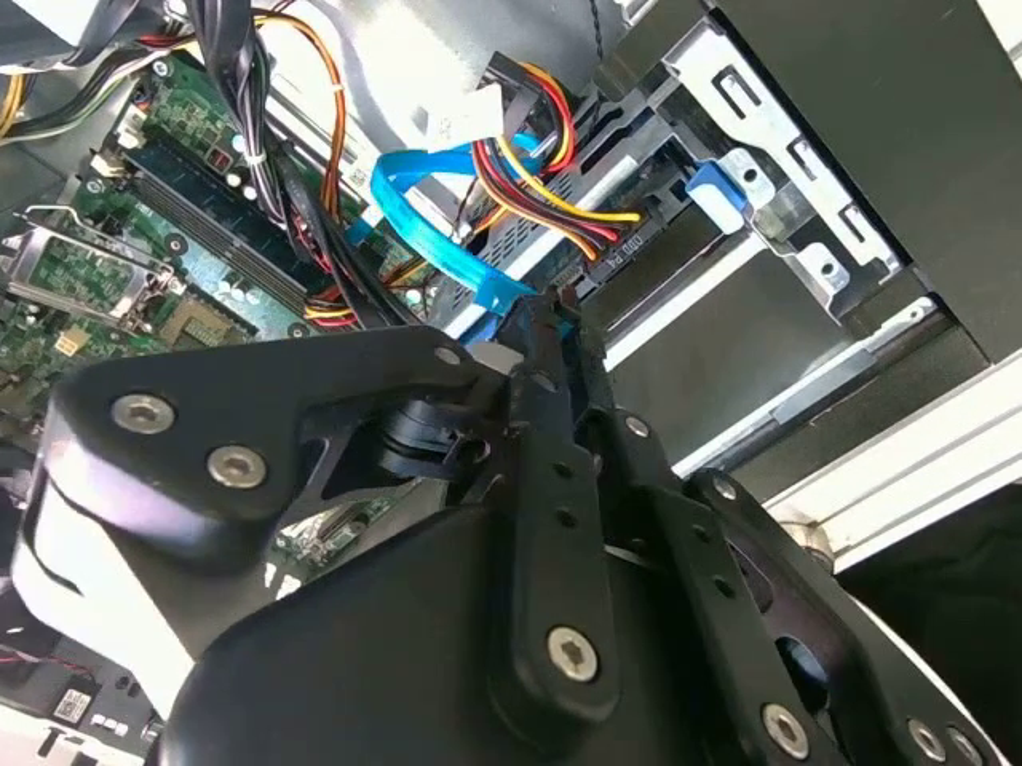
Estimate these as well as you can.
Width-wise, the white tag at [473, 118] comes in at 1.3 centimeters.
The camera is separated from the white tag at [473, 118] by 16.8 centimeters.
